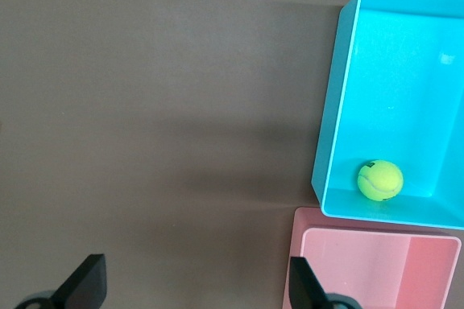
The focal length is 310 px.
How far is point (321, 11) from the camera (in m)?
0.485
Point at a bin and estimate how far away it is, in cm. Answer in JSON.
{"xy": [333, 110], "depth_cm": 45.8}
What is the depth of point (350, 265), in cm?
58.8
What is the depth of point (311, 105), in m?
0.520
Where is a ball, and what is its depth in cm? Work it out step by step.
Location: (379, 180)
Opposite edges: (380, 160), (380, 201)
Span in the image = 201 - 160 = 41 px
Physical span: about 6.6 cm
Depth = focal length * physical span / span in the image = 310 * 6.6 / 41 = 49.9 cm
